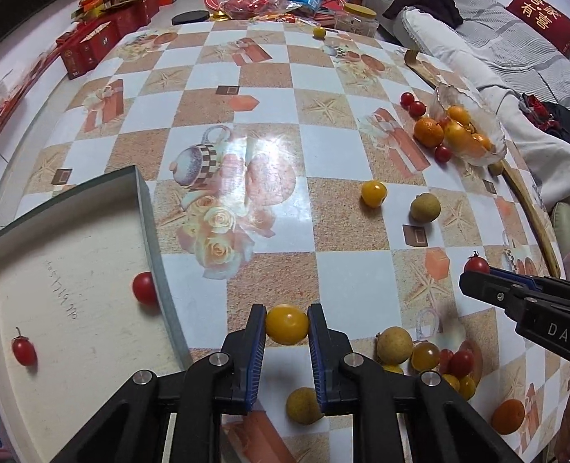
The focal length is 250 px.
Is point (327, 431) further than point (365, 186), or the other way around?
point (365, 186)

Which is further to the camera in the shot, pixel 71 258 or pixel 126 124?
pixel 126 124

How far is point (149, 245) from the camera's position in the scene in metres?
0.144

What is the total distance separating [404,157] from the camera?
237 mm

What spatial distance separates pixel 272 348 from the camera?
0.152m

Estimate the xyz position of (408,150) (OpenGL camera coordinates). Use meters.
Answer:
(0.135, 0.091, -0.243)

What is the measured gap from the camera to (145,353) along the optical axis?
0.135 m

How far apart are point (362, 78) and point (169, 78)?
0.255m

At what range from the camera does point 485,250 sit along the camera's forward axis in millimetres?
207

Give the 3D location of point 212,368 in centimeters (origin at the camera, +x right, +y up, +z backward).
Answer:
(-2.4, -4.5, -7.1)

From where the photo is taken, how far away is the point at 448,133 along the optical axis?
0.234m

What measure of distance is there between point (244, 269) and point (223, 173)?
0.274 ft

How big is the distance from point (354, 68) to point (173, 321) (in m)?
0.375

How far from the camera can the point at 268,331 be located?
0.361 feet

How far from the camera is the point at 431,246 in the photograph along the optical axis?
0.198 metres

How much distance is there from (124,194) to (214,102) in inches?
5.42

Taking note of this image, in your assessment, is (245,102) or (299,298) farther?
(245,102)

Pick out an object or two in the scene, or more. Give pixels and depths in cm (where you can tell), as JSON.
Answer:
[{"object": "counter", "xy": [326, 270], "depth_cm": 17.8}, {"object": "shallow cream grey-rimmed tray", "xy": [148, 212]}, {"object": "small round yellow tomato", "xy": [287, 325], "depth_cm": 10.6}]
